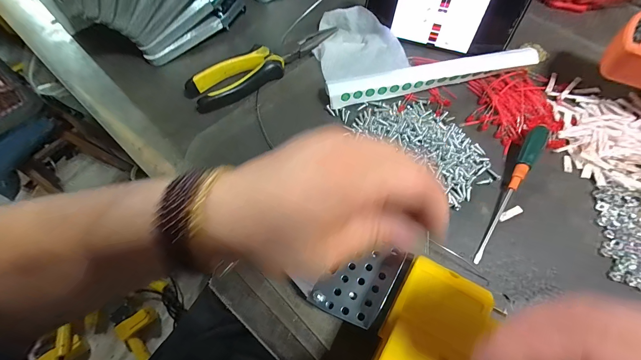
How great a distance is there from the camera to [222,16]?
33.9cm

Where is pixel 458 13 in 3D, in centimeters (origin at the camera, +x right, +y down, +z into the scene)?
(15.4, -18.5, 30.9)

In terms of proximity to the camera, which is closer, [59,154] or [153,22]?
[153,22]

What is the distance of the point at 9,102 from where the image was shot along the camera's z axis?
630 mm

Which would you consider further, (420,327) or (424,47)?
(424,47)

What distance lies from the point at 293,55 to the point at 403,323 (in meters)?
0.294

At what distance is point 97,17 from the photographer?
0.275 m

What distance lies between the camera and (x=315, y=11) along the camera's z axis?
371 millimetres

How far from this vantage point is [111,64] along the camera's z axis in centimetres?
34.2

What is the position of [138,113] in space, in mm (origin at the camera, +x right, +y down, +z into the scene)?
(-190, -70, 291)

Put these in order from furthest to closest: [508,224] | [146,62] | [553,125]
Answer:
[146,62], [553,125], [508,224]

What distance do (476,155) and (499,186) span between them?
3.5 cm

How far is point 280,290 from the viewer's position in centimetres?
21.4

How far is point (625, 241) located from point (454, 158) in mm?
147

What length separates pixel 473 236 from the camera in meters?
0.234

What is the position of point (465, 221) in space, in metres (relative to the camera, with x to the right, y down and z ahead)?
(0.125, 0.036, 0.240)

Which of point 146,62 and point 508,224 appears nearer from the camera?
point 508,224

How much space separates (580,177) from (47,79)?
76.7 centimetres

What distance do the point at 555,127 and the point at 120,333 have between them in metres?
1.097

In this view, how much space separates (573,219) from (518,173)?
0.201ft

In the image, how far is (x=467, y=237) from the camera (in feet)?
0.765

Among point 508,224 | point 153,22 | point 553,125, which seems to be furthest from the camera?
point 153,22

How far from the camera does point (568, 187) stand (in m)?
0.257
